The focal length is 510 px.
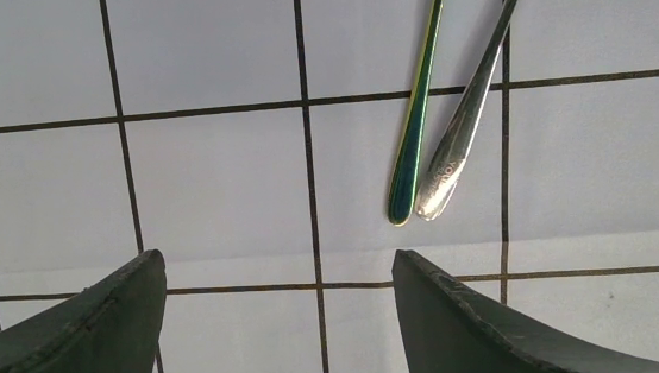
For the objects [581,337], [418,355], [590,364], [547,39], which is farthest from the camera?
[581,337]

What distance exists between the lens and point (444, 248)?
0.23 meters

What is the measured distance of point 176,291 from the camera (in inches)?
9.34

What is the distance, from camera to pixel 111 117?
22.1cm

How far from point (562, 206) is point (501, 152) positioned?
3.5 cm

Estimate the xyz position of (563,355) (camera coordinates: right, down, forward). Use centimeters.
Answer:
(3.3, 2.4, 7.6)

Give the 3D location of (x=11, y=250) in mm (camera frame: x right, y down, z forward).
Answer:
(-155, 31, 234)

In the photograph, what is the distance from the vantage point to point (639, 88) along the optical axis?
0.708 ft

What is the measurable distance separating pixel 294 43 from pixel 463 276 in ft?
0.41

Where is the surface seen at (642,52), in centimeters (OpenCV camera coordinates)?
(12.3, -5.3, 21.3)

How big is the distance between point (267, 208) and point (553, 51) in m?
0.13

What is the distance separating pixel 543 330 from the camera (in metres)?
0.09

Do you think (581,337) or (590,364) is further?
(581,337)

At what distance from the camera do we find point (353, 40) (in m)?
0.21

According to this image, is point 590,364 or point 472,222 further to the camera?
point 472,222

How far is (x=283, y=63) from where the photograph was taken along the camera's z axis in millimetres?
215

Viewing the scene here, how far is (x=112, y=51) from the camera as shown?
215mm

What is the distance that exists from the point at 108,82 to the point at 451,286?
0.576 ft

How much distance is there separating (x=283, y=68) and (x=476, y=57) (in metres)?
0.08

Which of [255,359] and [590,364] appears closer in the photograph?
[590,364]

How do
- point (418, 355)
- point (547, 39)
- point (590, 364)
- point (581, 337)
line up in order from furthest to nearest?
point (581, 337), point (547, 39), point (418, 355), point (590, 364)

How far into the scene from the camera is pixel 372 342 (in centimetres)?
24.1

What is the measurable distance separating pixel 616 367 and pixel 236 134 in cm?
17.9
